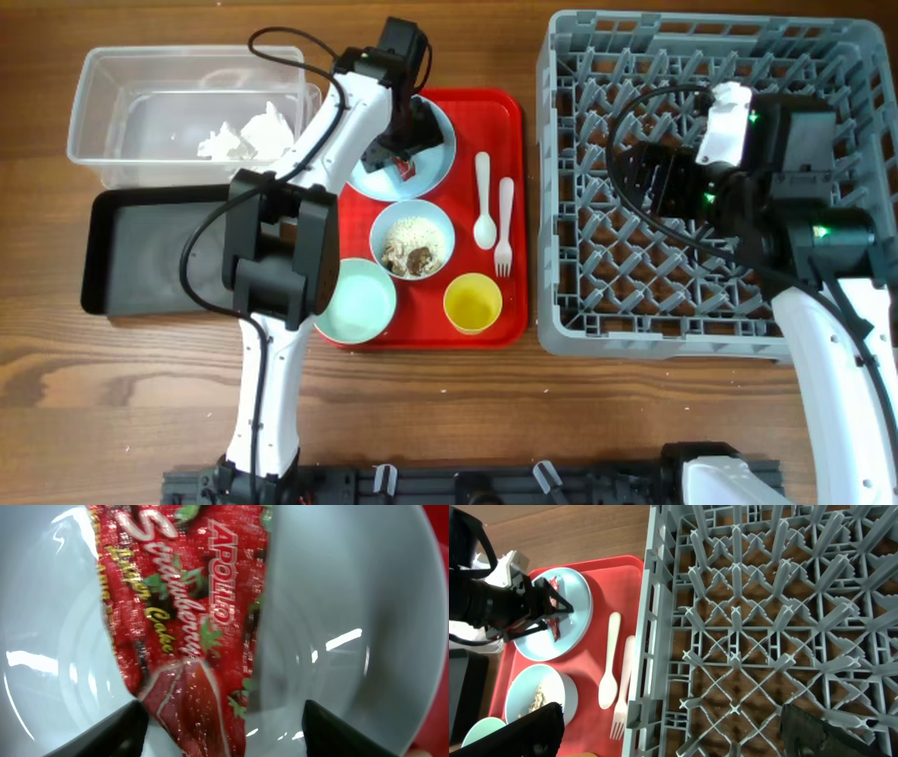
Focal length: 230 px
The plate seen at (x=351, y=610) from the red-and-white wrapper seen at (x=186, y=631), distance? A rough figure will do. 7 cm.
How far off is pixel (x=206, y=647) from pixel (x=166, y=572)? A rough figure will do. 3 cm.
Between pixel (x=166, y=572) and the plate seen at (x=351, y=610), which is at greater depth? The plate seen at (x=351, y=610).
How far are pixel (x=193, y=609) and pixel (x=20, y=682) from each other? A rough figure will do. 8 cm.
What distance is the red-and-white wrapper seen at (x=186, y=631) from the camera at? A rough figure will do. 8 cm.
